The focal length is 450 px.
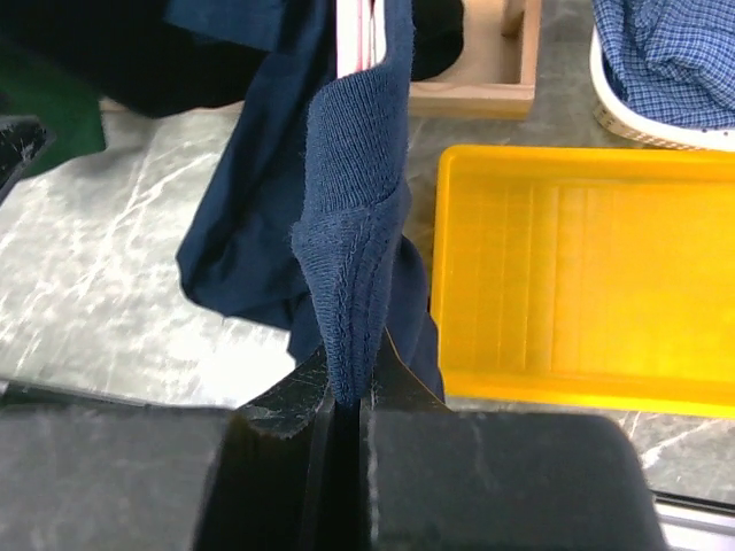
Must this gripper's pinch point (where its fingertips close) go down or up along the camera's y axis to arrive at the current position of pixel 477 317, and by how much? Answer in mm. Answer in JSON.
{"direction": "down", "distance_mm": 30}

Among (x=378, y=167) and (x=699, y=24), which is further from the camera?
(x=699, y=24)

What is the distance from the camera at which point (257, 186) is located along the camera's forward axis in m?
0.452

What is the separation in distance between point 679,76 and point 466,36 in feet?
0.734

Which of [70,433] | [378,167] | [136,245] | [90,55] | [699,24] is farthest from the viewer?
[136,245]

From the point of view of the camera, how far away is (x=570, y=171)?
466 millimetres

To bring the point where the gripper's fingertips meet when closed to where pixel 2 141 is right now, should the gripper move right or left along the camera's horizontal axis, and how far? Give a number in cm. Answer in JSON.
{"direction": "left", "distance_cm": 16.8}

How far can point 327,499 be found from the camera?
0.067 metres

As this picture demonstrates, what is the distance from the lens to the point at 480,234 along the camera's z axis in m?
0.498

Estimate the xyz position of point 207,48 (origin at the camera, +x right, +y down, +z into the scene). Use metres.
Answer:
(-0.171, -0.226, 0.450)

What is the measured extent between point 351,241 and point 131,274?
0.555 meters

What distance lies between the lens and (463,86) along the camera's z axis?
0.462 meters

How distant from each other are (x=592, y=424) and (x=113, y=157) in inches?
26.04

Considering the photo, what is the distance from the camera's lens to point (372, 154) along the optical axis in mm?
93

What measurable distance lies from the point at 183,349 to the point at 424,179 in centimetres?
35.2

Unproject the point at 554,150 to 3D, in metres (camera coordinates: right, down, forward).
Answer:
(0.172, -0.119, 0.435)

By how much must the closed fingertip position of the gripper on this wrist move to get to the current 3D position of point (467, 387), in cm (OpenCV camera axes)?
(9.4, 9.3, 28.9)

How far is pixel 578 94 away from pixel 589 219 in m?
0.140

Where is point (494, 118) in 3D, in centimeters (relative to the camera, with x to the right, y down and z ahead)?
(13.2, -17.3, 50.3)

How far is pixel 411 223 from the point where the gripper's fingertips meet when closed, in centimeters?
37.5

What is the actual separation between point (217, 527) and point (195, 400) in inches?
22.14

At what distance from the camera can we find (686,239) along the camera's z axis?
471 millimetres

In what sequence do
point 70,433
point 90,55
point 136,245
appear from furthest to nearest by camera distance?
point 136,245 > point 90,55 > point 70,433

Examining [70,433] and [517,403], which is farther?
[517,403]

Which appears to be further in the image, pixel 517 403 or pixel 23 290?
pixel 23 290

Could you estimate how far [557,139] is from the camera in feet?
1.626

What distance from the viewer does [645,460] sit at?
47.0cm
